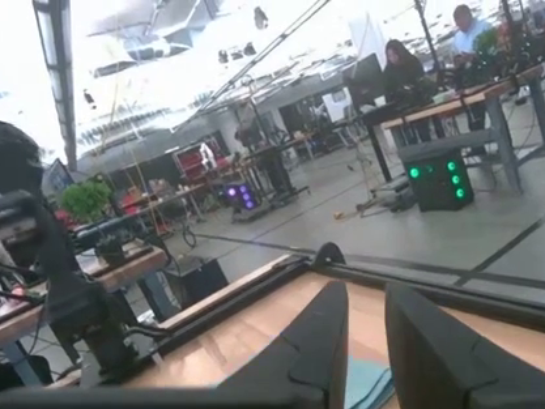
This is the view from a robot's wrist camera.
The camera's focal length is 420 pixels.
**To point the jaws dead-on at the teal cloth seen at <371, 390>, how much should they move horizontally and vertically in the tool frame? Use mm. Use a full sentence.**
To center the teal cloth seen at <371, 390> on the tool axis, the gripper moves 27 mm to the right and 216 mm down.

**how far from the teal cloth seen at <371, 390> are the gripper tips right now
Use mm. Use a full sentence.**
The gap between the jaw tips and the teal cloth seen at <371, 390> is about 307 mm.

